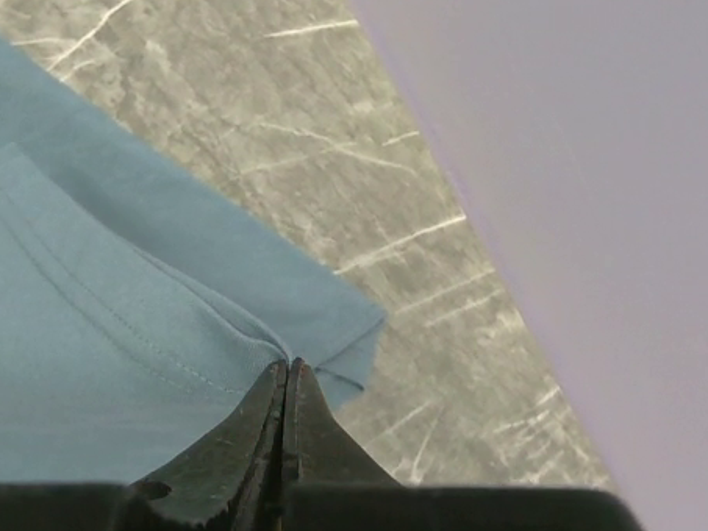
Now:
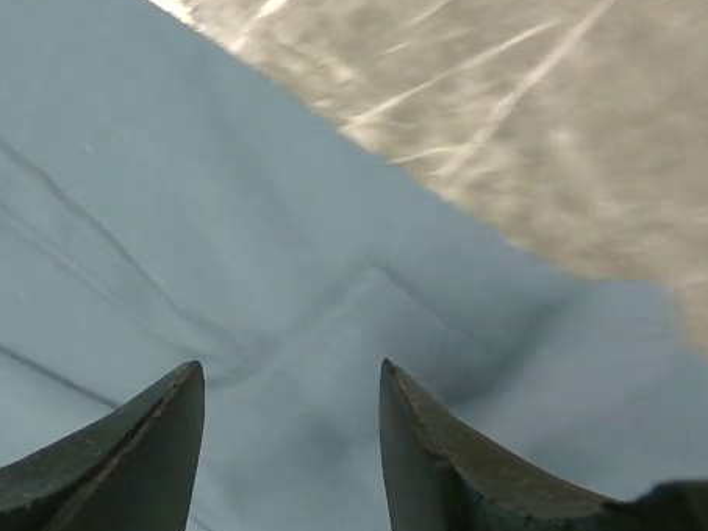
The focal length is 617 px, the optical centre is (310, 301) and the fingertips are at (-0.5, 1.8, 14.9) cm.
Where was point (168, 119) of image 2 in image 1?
out of view
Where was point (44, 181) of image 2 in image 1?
out of view
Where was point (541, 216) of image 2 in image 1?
[141, 105]
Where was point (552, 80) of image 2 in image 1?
[145, 3]
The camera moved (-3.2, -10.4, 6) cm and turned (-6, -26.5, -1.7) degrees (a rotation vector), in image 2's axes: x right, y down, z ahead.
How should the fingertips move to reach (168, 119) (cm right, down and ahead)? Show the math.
Same point in image 1: out of view, so can't triangulate
Depth by eye ~ 25.7 cm
Right of the camera = (x - centre x) * depth / focal length = (168 - 310) * 25.7 / 617 = -5.9 cm
Down from the camera = (y - centre y) * depth / focal length = (119 - 301) * 25.7 / 617 = -7.6 cm
Offset = (right, down, depth) - fingertips = (-5.9, -7.6, 25.7) - (-0.5, 1.8, 14.9) = (-5.4, -9.4, 10.8) cm
Between the fingers? no
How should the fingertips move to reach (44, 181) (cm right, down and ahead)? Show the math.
Same point in image 1: out of view, so can't triangulate
Depth by eye ~ 26.0 cm
Right of the camera = (x - centre x) * depth / focal length = (44 - 310) * 26.0 / 617 = -11.2 cm
Down from the camera = (y - centre y) * depth / focal length = (181 - 301) * 26.0 / 617 = -5.1 cm
Offset = (right, down, depth) - fingertips = (-11.2, -5.1, 26.0) - (-0.5, 1.8, 14.9) = (-10.7, -6.9, 11.1) cm
Between the fingers? no
